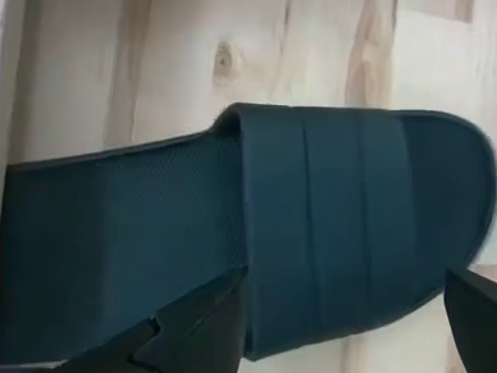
Operator: Fingertips: closer than 2.7 inches to the black slide located at 331,196? (yes/no)
Robot: yes
